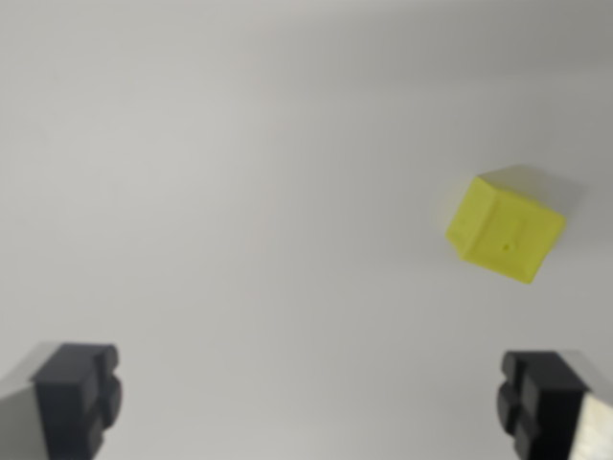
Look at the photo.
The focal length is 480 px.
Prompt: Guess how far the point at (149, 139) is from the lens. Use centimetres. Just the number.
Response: 37.7

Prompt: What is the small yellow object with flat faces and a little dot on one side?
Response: A yellow cube-shaped block

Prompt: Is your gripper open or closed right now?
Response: Open

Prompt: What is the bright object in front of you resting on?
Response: The yellow block is resting on a plain, pale grey-white surface.

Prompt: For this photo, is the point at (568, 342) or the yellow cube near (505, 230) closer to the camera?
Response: yellow cube near (505, 230)

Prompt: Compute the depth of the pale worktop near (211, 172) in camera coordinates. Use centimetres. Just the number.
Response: 38.3

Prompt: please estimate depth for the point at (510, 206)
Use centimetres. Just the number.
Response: 33.1

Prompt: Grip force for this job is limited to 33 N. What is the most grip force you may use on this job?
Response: 33 N

